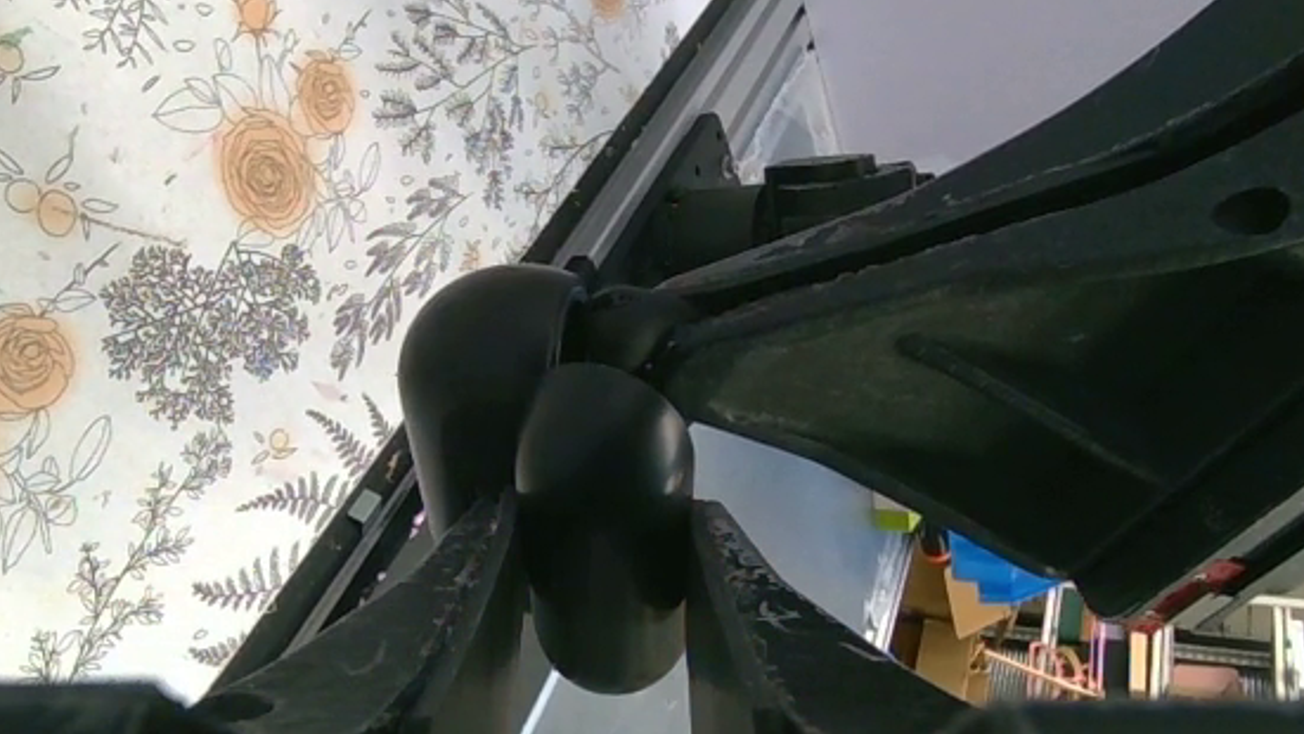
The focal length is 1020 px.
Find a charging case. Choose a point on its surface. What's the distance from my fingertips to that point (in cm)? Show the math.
Where the fingertips would meet: at (600, 518), depth ≈ 14.9 cm
Charging case: at (602, 477), depth ≈ 12.3 cm
Forward = object depth − fingertip depth = 12.3 − 14.9 = -2.6 cm
Right of the fingertips ≈ 0.1 cm
Down from the fingertips ≈ -0.8 cm
Distance = √(forward² + right² + down²) = √((-2.6)² + 0.1² + (-0.8)²) = 2.7 cm
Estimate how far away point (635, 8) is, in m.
0.561
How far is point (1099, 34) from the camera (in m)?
0.712
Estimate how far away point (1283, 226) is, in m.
0.126
